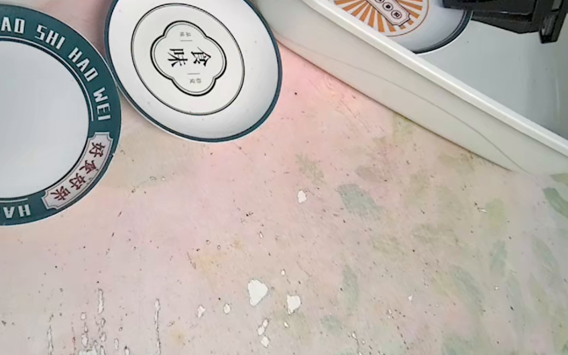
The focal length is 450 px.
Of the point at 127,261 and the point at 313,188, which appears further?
the point at 313,188

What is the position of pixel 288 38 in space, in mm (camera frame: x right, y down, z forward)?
(0, -133, 469)

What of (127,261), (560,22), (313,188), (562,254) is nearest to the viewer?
(127,261)

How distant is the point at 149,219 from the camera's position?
364 millimetres

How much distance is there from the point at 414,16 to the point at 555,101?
0.783 feet

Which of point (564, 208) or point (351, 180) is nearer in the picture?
point (351, 180)

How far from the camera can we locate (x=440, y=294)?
0.50 m

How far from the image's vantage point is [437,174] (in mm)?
550

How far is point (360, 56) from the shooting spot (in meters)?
0.46

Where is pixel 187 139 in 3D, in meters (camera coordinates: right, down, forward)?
(-0.090, -0.031, 0.402)

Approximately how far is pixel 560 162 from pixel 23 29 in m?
0.54

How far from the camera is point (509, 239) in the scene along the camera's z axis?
57.5cm

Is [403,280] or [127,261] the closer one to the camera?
[127,261]

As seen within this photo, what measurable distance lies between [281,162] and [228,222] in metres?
0.08

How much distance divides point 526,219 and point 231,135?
0.38 meters

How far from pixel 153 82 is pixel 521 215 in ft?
1.46

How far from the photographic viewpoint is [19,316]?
295 mm

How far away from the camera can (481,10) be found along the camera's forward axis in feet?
1.68

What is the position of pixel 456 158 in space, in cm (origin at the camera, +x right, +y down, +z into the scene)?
(18.4, -2.2, 57.3)

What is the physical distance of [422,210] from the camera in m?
0.52

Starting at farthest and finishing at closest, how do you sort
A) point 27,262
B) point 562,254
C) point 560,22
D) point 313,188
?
point 562,254 > point 560,22 > point 313,188 > point 27,262

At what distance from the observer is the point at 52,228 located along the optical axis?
322 millimetres

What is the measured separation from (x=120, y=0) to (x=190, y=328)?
0.914 feet
